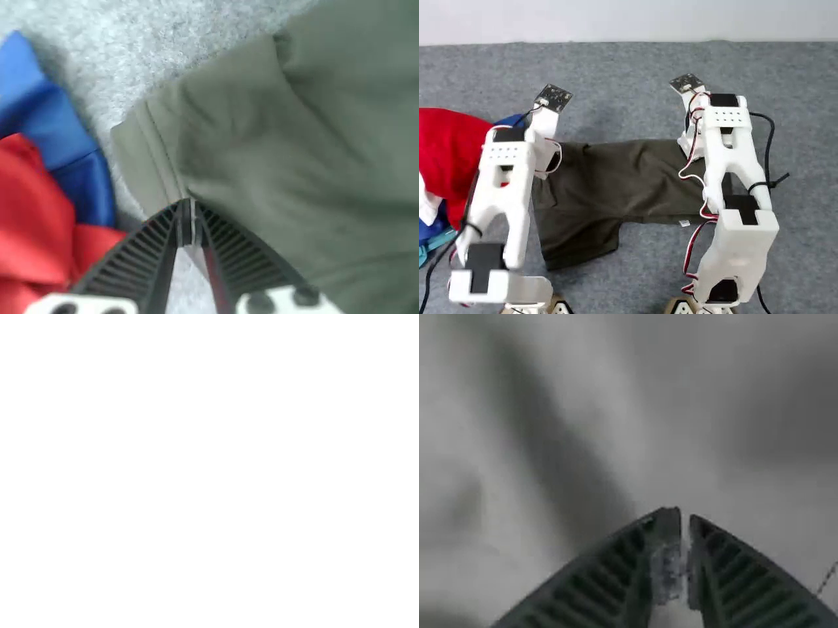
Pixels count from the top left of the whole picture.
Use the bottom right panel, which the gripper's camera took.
Question: What distance separates the spot at pixel 529,460 from the camera? [cm] No need to be exact. Just the number.
Answer: 16

Question: I need to know if the spot at pixel 461,581 is closer than 8 centimeters to the camera.
Answer: nope

Question: How long would a straight line from the spot at pixel 461,581 to the spot at pixel 518,498 be? [cm] No need to be exact. Just the number.
Answer: 3

Question: From where this photo was taken, how far away is the spot at pixel 673,443? [cm] No need to be exact. Just the number.
Answer: 15

